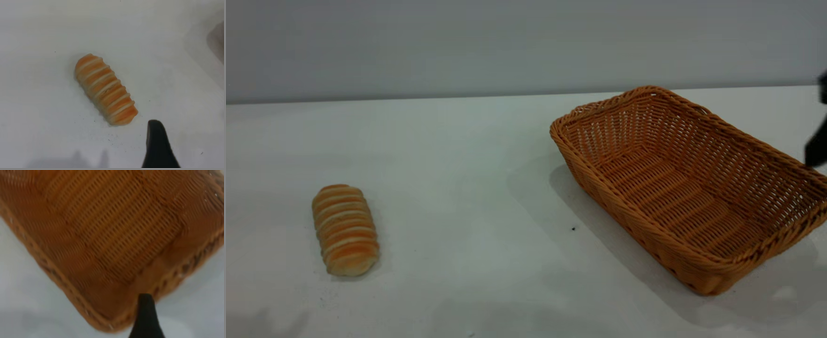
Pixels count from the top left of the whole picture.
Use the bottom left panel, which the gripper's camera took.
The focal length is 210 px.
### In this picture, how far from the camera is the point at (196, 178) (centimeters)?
about 23.5 centimeters

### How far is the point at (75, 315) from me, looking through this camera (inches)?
about 12.7 inches

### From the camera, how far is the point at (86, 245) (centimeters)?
about 31.6 centimeters

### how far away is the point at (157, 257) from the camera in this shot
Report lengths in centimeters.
about 29.6 centimeters

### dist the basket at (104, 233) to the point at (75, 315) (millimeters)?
about 131 millimeters

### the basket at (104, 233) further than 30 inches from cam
no

